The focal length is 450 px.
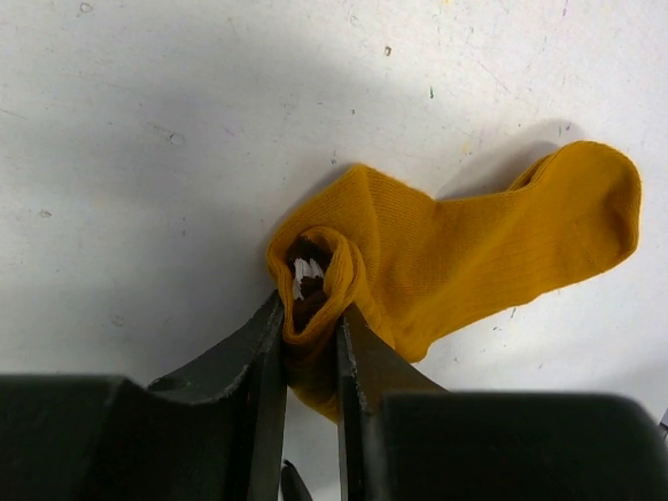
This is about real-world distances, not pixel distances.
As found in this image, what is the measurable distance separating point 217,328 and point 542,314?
0.211m

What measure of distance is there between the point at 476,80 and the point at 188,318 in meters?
0.138

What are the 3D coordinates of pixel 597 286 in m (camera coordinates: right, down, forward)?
(0.181, 0.024, 0.307)

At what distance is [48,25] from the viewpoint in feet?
0.317

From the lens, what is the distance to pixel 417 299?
0.591ft

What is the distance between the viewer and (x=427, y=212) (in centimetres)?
17.7

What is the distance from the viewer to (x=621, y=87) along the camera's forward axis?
9.25 inches

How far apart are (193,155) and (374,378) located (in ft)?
0.266

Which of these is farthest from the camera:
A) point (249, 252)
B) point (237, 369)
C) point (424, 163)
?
point (424, 163)

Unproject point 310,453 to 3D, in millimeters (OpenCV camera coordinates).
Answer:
(-10, 90, 199)

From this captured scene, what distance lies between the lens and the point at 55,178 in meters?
0.108

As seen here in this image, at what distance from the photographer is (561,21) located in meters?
0.190

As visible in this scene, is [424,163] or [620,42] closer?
[424,163]

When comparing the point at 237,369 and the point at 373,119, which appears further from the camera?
the point at 373,119

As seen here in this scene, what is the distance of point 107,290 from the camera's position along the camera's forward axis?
0.124 meters

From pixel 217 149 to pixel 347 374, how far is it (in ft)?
0.250

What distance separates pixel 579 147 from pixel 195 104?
163mm

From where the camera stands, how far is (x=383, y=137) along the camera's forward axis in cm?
15.9

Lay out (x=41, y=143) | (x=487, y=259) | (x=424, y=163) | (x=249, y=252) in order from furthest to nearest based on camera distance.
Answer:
(x=487, y=259) > (x=424, y=163) > (x=249, y=252) > (x=41, y=143)

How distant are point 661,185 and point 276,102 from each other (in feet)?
0.992

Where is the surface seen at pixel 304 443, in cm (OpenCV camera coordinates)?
(-1.3, 8.4, 19.4)

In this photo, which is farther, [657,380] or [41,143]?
[657,380]

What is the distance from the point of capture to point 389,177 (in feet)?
0.536
